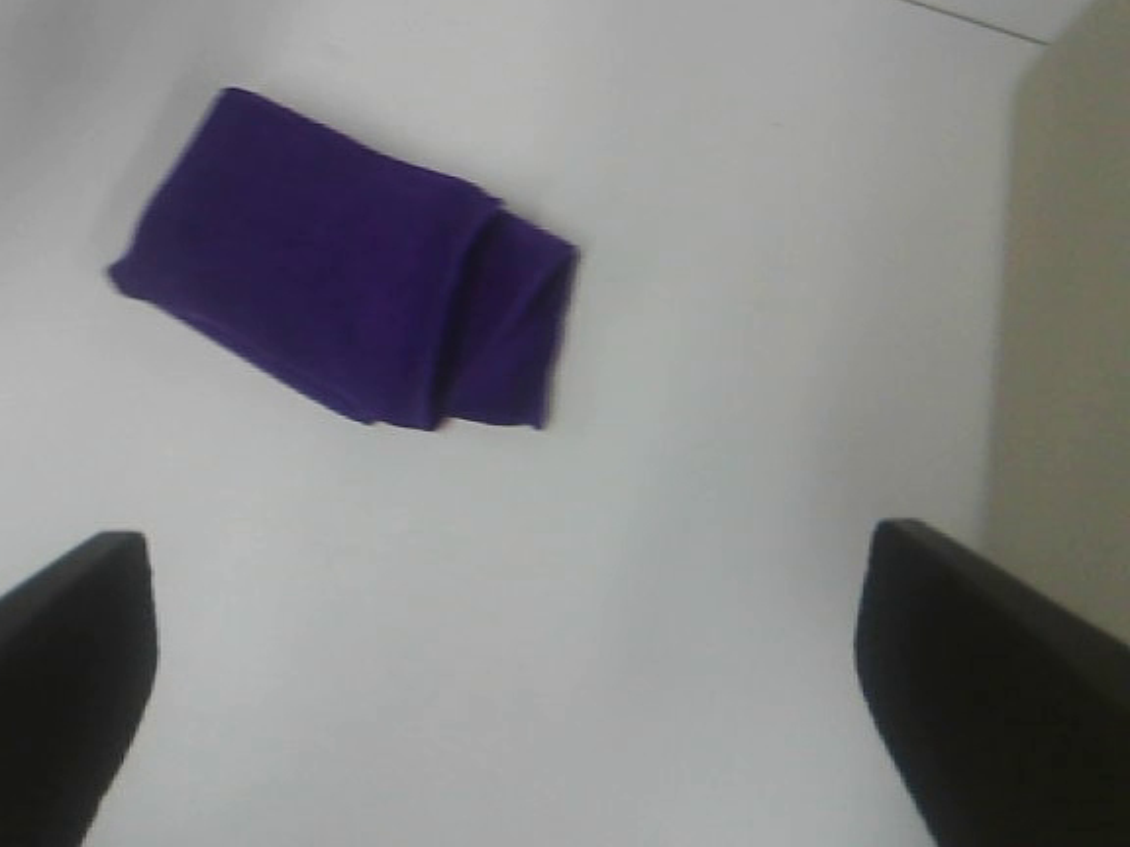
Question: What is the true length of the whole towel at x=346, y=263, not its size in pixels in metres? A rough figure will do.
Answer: I'd guess 0.20 m.

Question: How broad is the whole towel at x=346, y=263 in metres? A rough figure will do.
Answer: My estimate is 0.12 m.

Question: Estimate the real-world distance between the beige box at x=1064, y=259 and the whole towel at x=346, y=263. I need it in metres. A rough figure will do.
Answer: Roughly 0.31 m.

